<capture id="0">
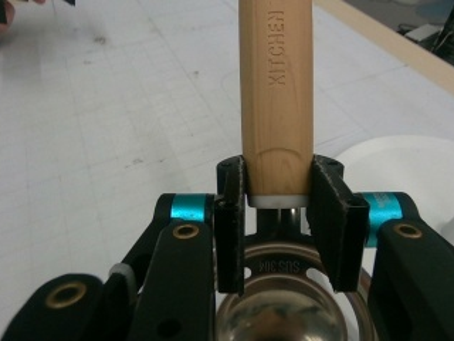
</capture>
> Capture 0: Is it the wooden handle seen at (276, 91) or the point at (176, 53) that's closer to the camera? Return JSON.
{"answer": "wooden handle seen at (276, 91)"}
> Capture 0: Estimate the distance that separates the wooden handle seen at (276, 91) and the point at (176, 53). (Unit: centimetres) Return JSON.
{"answer_cm": 33.1}
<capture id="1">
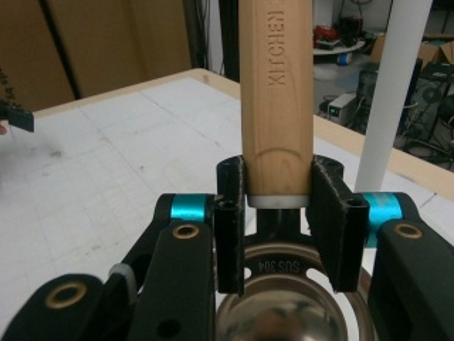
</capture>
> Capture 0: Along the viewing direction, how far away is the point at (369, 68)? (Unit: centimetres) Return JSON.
{"answer_cm": 35.6}
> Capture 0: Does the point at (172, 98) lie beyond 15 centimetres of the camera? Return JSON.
{"answer": true}
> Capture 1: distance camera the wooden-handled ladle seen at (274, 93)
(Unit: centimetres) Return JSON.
{"answer_cm": 9.7}
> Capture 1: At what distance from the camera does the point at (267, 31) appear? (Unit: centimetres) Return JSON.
{"answer_cm": 9.6}
